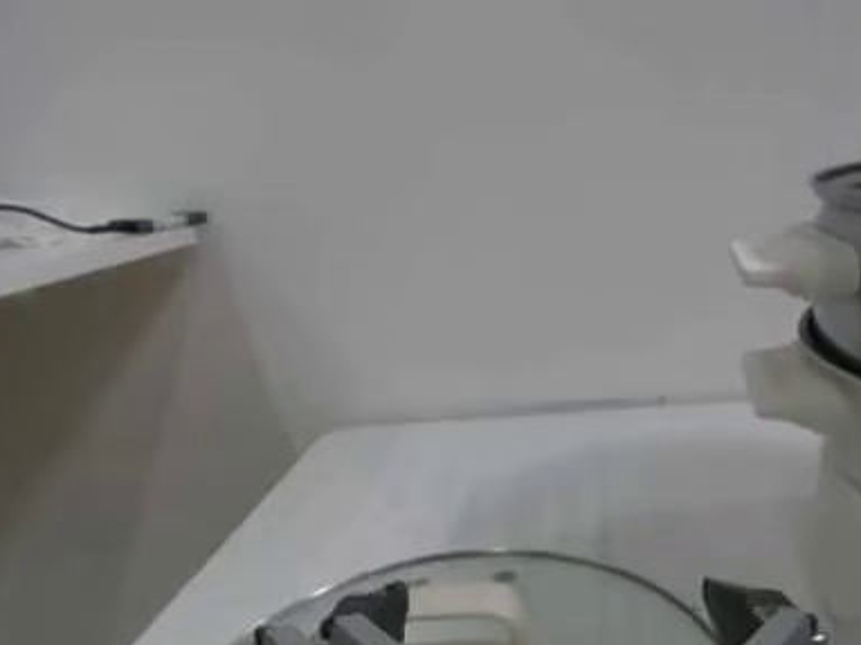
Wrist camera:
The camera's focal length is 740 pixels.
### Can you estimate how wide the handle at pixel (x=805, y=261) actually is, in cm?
approximately 4.4 cm

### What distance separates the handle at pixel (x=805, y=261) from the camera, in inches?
approximately 12.0 in

